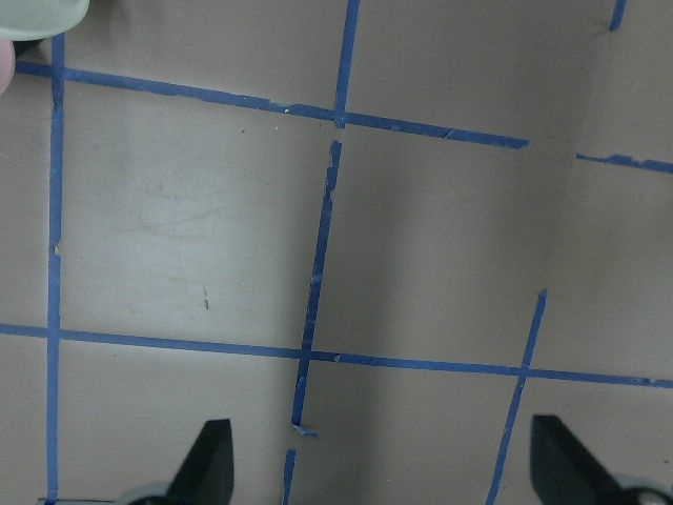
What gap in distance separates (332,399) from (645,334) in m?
0.353

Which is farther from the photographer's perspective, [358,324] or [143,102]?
[358,324]

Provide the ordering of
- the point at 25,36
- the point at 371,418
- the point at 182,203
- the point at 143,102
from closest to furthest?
the point at 25,36 < the point at 143,102 < the point at 182,203 < the point at 371,418

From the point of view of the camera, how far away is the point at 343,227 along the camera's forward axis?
46.7 centimetres

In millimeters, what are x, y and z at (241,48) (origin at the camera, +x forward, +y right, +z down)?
(415, -85, -173)

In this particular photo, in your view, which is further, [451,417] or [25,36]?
[451,417]

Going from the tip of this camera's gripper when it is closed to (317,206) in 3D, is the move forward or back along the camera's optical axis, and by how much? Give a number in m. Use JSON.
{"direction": "forward", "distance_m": 0.299}

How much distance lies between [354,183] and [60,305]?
299 millimetres

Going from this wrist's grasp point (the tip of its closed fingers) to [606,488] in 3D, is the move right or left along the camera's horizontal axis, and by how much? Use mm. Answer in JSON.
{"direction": "right", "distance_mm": 48}

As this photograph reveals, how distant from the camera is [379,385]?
518mm

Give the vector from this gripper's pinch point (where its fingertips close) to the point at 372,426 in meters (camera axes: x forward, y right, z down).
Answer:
(0.370, 0.023, 0.132)

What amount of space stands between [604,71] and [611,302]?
238 mm

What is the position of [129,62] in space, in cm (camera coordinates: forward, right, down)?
(40.7, -17.7, -15.9)

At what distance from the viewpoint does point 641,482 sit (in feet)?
1.958

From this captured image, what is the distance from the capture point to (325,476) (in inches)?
21.27

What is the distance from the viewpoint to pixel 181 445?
1.671 feet

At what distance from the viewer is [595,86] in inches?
18.02

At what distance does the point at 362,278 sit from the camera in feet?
1.585

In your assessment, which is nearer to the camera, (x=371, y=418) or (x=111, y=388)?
(x=111, y=388)

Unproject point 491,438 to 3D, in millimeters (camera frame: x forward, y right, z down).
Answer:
(553, 171, 212)

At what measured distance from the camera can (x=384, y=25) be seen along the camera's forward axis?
1.388 feet

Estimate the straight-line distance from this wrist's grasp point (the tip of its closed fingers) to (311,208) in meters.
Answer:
0.317

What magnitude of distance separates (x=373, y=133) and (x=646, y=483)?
1.799 ft

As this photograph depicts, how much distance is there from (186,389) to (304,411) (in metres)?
0.124

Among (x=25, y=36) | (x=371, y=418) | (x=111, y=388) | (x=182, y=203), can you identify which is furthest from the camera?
(x=371, y=418)

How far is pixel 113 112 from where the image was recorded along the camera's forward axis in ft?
1.366

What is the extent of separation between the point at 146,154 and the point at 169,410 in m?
0.258
